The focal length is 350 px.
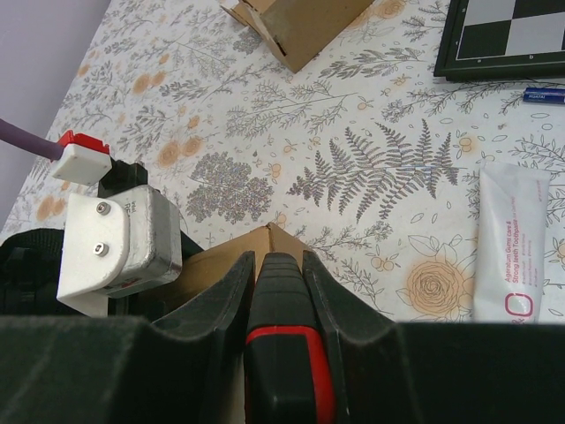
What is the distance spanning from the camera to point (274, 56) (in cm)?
43.5

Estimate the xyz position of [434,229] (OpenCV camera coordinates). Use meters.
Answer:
(0.121, 0.011, 0.276)

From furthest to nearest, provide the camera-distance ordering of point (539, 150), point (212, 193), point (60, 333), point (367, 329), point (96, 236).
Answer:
1. point (212, 193)
2. point (539, 150)
3. point (96, 236)
4. point (367, 329)
5. point (60, 333)

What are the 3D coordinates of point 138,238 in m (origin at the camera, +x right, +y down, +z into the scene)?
(-0.061, 0.009, 0.146)

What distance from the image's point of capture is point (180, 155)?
1.499ft

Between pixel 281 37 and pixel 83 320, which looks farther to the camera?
pixel 281 37

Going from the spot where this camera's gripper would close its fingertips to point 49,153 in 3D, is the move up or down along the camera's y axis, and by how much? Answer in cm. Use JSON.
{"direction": "up", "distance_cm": 4.5}

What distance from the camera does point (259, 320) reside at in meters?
0.084

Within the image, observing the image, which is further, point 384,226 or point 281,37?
point 281,37

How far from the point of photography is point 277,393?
2.49 inches

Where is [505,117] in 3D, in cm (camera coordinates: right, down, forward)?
(18.1, -8.0, 27.9)

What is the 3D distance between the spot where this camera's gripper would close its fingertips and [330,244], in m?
0.172

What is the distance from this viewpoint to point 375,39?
36.8cm

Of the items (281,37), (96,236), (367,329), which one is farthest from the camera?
(281,37)

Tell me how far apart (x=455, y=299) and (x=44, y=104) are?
80.8cm

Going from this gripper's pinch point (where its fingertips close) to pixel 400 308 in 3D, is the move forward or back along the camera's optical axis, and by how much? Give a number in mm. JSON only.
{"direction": "forward", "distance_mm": 120}

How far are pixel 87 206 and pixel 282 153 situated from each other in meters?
0.246

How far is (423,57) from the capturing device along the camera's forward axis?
0.333 meters

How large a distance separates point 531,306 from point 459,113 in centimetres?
16.9

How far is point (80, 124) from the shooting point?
2.034 feet

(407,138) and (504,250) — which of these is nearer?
(504,250)

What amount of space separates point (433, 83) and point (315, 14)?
14.2 cm

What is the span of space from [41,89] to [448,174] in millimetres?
776

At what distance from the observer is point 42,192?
604 mm

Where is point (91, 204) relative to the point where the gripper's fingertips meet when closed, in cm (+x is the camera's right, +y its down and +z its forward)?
(-8.5, -2.4, 0.6)

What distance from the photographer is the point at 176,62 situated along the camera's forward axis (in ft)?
1.767

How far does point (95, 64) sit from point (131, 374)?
79.4cm
